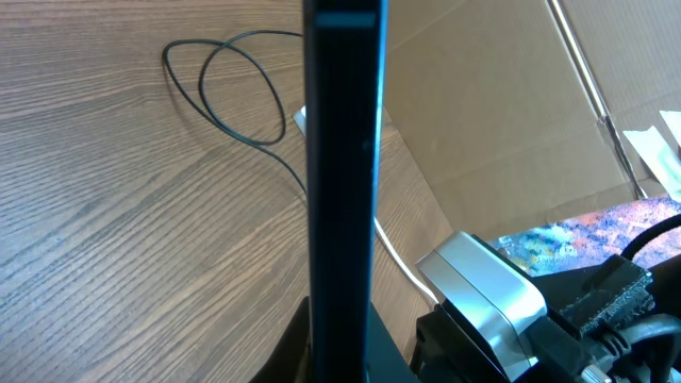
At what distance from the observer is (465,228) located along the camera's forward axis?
1.018m

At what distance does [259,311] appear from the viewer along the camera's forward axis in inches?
16.68

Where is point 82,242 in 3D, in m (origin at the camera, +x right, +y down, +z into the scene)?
(-0.234, 0.045, 0.309)

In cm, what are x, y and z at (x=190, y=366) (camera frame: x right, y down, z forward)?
(-15.0, 17.3, 34.1)

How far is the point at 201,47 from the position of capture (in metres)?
0.507

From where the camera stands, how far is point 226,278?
40.5 cm

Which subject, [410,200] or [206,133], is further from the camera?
[410,200]

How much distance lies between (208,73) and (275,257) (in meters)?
0.281

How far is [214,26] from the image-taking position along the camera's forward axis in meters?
0.544

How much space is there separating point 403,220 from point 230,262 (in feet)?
1.565

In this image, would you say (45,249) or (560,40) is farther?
(560,40)

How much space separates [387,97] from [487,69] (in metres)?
0.259

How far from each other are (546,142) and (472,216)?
27.5 centimetres

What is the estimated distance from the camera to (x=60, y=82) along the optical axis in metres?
0.342

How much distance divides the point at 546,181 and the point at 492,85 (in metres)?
0.284

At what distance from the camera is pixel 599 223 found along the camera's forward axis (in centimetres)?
88.9

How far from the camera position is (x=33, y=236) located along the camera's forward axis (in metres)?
0.284

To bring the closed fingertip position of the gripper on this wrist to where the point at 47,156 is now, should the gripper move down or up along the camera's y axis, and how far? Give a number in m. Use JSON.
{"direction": "up", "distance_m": 0.066}

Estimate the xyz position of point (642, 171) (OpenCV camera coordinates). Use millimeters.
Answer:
(699, -48, 796)

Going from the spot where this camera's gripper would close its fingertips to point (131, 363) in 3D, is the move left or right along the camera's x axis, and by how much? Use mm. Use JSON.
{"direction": "left", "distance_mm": 186}

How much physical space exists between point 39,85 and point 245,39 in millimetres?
332

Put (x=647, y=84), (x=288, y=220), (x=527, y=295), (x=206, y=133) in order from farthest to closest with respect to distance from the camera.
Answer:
(x=647, y=84) → (x=288, y=220) → (x=206, y=133) → (x=527, y=295)

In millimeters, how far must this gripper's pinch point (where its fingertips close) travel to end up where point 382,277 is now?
578

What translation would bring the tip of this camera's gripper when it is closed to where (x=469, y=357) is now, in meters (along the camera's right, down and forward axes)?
(0.060, 0.043, 0.063)

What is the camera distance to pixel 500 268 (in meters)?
0.126

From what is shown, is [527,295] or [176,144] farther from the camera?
[176,144]

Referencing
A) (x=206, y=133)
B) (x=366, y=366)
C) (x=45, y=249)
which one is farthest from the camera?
(x=206, y=133)
